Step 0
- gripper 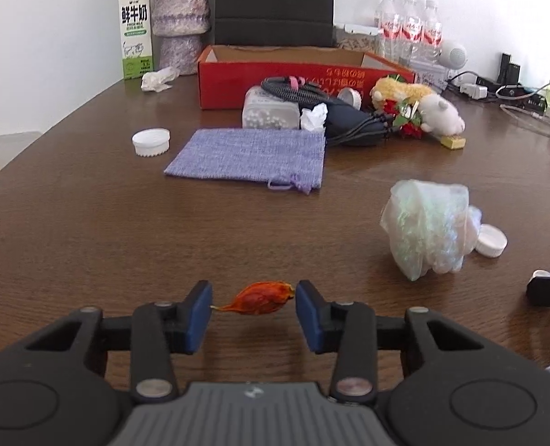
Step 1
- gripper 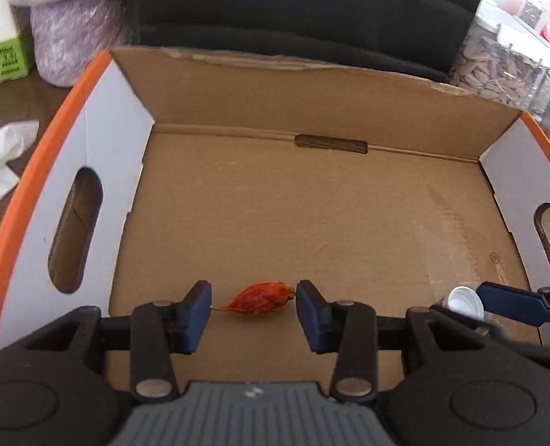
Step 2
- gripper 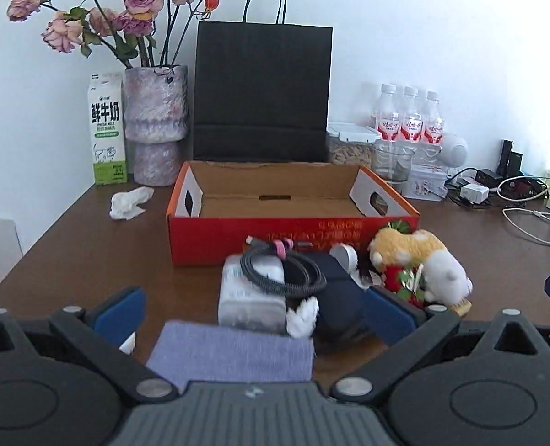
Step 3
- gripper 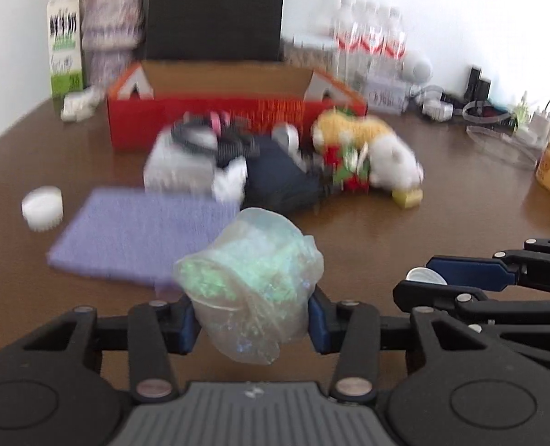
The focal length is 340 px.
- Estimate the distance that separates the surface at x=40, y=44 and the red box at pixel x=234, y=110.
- 60.9 centimetres
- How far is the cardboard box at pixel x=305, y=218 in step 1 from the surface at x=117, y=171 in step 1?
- 11.8 centimetres
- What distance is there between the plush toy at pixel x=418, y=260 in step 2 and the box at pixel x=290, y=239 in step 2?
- 16.0 centimetres
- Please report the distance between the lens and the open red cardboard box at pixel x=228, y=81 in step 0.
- 44.6 centimetres
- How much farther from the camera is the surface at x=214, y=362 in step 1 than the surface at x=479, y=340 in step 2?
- 7.9 centimetres
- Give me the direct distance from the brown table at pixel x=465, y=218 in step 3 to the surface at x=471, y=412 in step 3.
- 35.7 centimetres
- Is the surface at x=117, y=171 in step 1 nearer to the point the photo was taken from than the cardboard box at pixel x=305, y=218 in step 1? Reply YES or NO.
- YES
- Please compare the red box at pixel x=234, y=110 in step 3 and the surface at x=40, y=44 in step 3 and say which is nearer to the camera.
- The red box at pixel x=234, y=110 in step 3
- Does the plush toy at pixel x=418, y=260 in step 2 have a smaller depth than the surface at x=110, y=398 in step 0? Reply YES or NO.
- NO
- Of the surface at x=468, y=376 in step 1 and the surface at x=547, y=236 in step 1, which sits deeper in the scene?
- The surface at x=547, y=236 in step 1
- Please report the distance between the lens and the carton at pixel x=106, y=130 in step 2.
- 61.5 centimetres
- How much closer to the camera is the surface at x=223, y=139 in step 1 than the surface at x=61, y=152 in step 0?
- 10.5 centimetres
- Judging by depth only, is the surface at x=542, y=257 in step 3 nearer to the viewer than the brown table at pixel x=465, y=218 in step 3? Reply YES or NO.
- YES
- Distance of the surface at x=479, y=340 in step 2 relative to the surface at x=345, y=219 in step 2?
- 34.1 centimetres
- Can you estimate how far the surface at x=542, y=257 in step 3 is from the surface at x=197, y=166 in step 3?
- 27.9 centimetres
